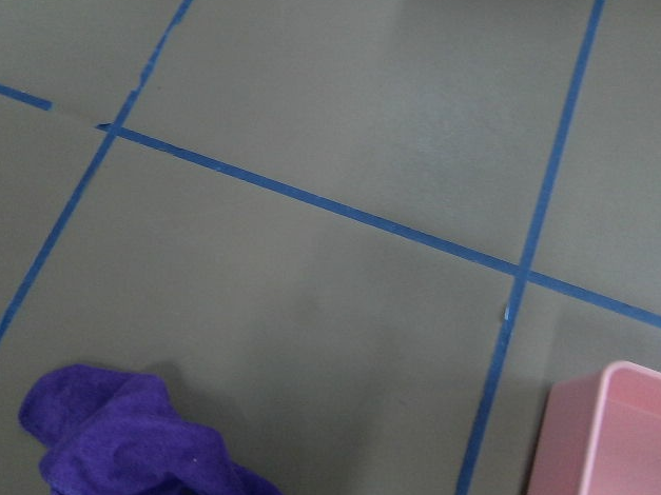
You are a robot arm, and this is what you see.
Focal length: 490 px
Judging by eye, the spot at (x=430, y=52) is 486 mm from the camera.
The distance from the camera to the spot at (x=634, y=238) is 426 mm.
For the spot at (x=565, y=259) versus the spot at (x=305, y=43), the deeper object is the spot at (x=305, y=43).
